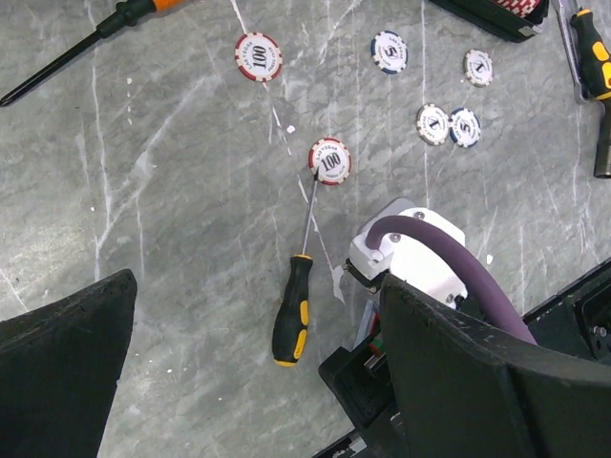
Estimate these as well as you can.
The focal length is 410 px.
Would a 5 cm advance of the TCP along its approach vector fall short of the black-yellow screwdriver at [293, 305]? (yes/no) yes
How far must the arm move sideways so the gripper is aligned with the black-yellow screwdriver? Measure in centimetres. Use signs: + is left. -2.0
